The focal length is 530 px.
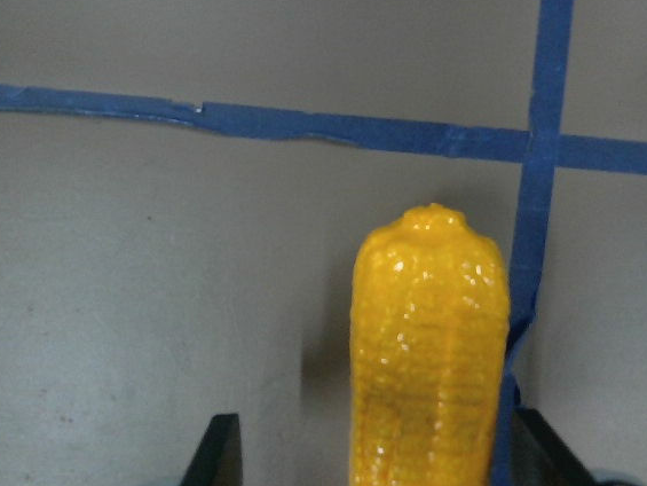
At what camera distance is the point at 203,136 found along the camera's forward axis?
0.164 metres

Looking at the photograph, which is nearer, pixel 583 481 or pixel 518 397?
pixel 583 481

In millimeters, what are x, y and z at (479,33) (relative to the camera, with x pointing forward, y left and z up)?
(155, -46, 62)

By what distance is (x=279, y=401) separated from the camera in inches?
6.73

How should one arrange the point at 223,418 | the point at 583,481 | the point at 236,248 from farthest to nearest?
1. the point at 236,248
2. the point at 223,418
3. the point at 583,481

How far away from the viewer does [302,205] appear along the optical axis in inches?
6.47

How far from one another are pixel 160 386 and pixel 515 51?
0.499 ft

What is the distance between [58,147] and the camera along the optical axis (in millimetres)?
168

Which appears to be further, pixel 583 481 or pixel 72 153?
pixel 72 153

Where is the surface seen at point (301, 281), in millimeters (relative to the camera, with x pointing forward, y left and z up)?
(167, 7, -12)

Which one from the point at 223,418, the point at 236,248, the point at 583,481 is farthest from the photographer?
the point at 236,248

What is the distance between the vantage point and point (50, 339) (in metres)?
0.175

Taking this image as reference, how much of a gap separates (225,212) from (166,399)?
64mm

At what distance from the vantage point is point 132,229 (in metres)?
0.169

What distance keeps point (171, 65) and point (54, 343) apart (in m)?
0.097

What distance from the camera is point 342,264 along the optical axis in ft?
0.542

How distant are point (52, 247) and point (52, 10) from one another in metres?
0.073

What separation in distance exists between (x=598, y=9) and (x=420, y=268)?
0.097 meters

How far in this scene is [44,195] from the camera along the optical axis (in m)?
0.170

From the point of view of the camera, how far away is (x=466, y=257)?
127 millimetres

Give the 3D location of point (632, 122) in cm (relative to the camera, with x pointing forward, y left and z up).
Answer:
(15.4, -9.2, 3.6)

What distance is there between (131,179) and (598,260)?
147 millimetres
